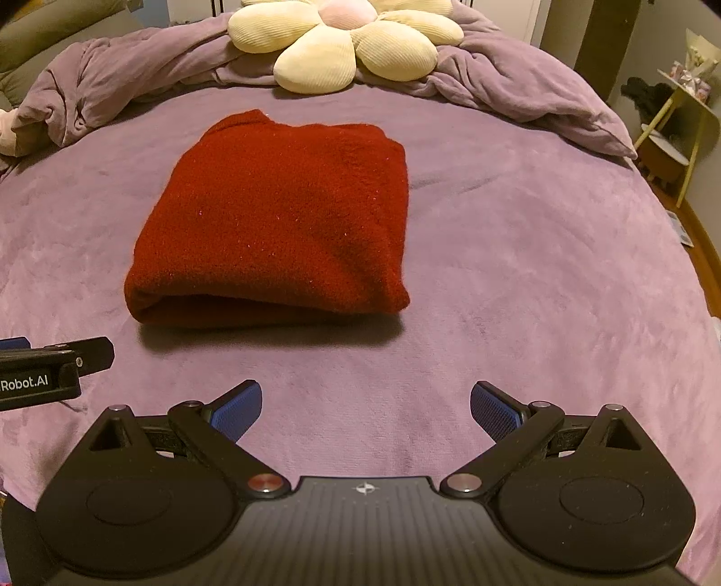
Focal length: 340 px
Checking: how far is the surface at x=601, y=292 from the surface at x=378, y=362? Answer in a sentence. Answer: A straight line from the surface at x=601, y=292 to the surface at x=378, y=362 would be 252 millimeters long.
Give the depth of the surface at x=595, y=143 relative to the camera. Answer in a sentence. Answer: The image puts the surface at x=595, y=143 at a depth of 457 millimeters.
From the camera, how far is the surface at x=267, y=121? Answer in a sentence. Answer: The z-distance from the camera to the surface at x=267, y=121 is 357 millimeters.
How distant is the surface at x=267, y=121 from the surface at x=604, y=286? Answer in a sentence. Answer: In the real scene, the surface at x=604, y=286 and the surface at x=267, y=121 are separated by 438 millimeters, point to point.
The surface at x=601, y=292 vs the surface at x=607, y=237: is the first one farther from the camera? (yes/no) Answer: No
How far off is the surface at x=378, y=362 from whoever took this picture? Answer in a sentence. Answer: The surface at x=378, y=362 has a depth from the camera of 254 millimeters.
Which sits in front relative to the camera, the surface at x=302, y=267 or the surface at x=604, y=286? Answer in a sentence. Answer: Comparing how far the surface at x=302, y=267 and the surface at x=604, y=286 are from the camera, the nearer is the surface at x=302, y=267.
